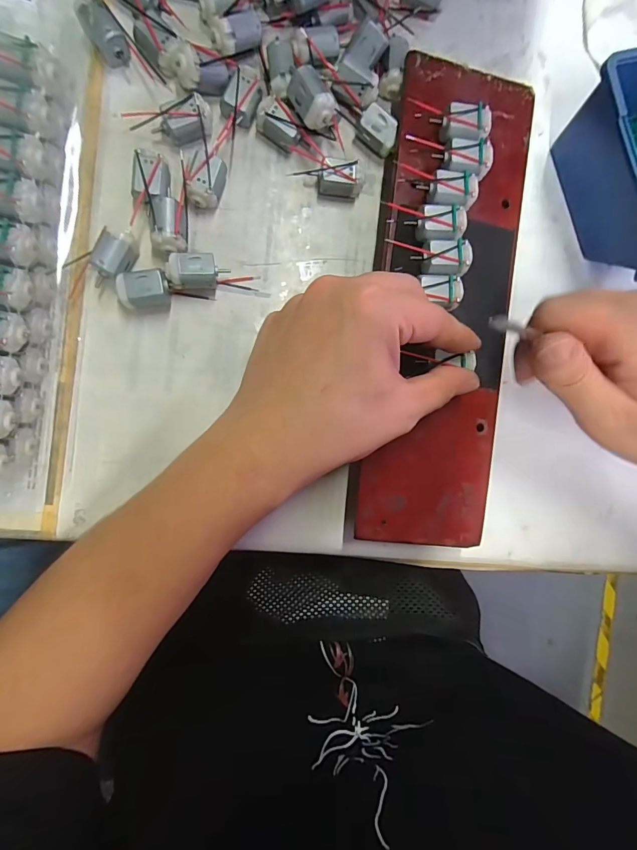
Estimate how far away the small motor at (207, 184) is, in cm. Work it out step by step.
Edge pixels: (215, 155), (199, 209)
Physical size ≈ 3.3 cm
Size in the image = √((215 − 199)² + (209 − 155)²) = 56 px
Focal length ≈ 400 px
Distance from the camera = focal length × physical size ÷ size in the image = 400 × 3.3 ÷ 56 = 23.6 cm
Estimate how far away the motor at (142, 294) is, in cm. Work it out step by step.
Edge pixels: (115, 291), (170, 291)
Physical size ≈ 3.1 cm
Size in the image = 170 − 115 = 55 px
Distance from the camera = focal length × physical size ÷ size in the image = 400 × 3.1 ÷ 55 = 22.5 cm
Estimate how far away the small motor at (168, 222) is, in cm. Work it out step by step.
Edge pixels: (165, 196), (168, 255)
Physical size ≈ 3.4 cm
Size in the image = √((168 − 165)² + (255 − 196)²) = 59 px
Distance from the camera = focal length × physical size ÷ size in the image = 400 × 3.4 ÷ 59 = 23.1 cm
